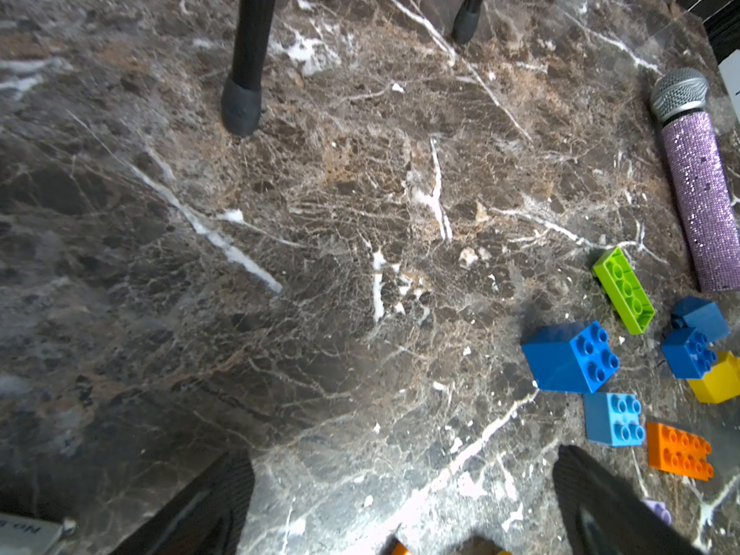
If your eyes travel down the frame, which of the blue brick located at x=573, y=361 or the green block located at x=614, y=273 is the final one they meet? -> the blue brick
After a vertical cut through the gripper's center, which piece, right or left, should I keep to get rid of the blue brick located at x=573, y=361? -> left
